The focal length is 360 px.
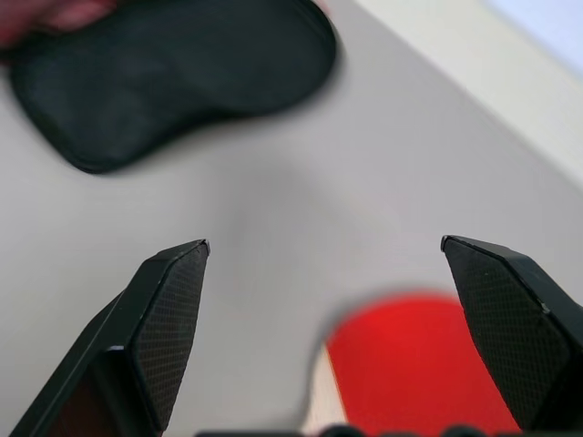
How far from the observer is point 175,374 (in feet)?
0.254

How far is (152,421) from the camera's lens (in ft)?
0.220

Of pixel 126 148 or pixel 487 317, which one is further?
pixel 126 148

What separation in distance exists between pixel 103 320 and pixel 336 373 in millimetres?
184

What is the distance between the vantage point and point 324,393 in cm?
21.4

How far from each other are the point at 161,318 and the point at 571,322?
0.074 metres

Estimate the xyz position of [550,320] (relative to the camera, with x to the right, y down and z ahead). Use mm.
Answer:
(47, 18, 63)

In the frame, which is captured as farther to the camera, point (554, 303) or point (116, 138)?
point (116, 138)

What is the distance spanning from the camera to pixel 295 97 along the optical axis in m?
0.303

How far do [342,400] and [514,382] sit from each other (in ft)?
0.532

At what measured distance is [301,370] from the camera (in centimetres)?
21.6

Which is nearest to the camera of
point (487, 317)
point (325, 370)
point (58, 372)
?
point (58, 372)

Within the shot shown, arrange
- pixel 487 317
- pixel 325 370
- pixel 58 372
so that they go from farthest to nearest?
pixel 325 370
pixel 487 317
pixel 58 372

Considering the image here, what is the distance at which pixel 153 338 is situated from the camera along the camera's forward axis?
6.7 centimetres

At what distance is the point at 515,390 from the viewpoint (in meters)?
0.072

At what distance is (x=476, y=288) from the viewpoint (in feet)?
0.287

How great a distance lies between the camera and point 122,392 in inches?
2.43

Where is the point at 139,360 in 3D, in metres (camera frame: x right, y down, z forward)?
(-0.025, 0.025, 0.061)

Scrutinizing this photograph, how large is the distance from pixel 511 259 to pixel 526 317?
1.4cm

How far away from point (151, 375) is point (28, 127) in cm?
24.4

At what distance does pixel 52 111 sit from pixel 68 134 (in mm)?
21

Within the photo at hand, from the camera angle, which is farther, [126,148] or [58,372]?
[126,148]

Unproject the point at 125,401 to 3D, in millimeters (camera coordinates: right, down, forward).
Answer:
(-28, 32, 62)
